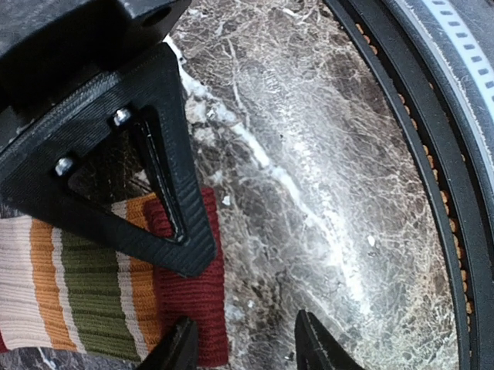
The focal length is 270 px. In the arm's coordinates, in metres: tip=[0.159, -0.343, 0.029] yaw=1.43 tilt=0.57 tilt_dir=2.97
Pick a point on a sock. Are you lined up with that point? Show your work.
Sock: pixel (74, 294)
Going straight down, the gripper lands at: (245, 312)
Error right in the picture: about -0.081 m
Error up in the picture: about 0.005 m
Picture right, in the arm's axes = (cos(yaw), sin(yaw)) = (cos(1.43), sin(1.43)) = (0.140, 0.990)
Picture up, in the arm's axes = (-sin(yaw), cos(yaw)) = (-0.990, 0.140)
Move = error right * picture right + error up * picture up = -0.081 * (0.140, 0.990) + 0.005 * (-0.990, 0.140) = (-0.016, -0.079) m
New position = tip + move = (0.159, -0.343) + (-0.016, -0.079) = (0.143, -0.422) m
Distance to move = sqrt((-0.016)^2 + (-0.079)^2) = 0.081 m
Lined up (within 0.02 m)? 0.081 >= 0.02, so no
